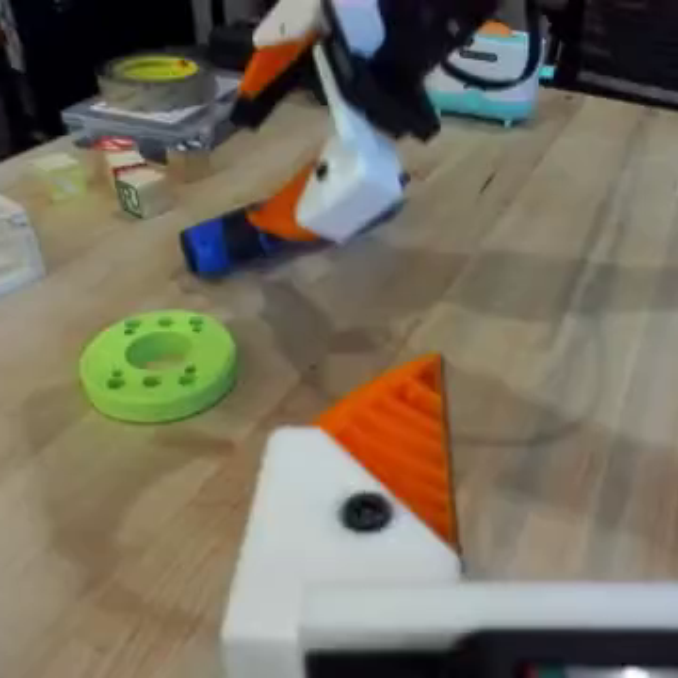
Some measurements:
the disc at (161, 364) width, estimated (metres) = 0.089
the disc at (161, 364) depth (metres) = 0.422
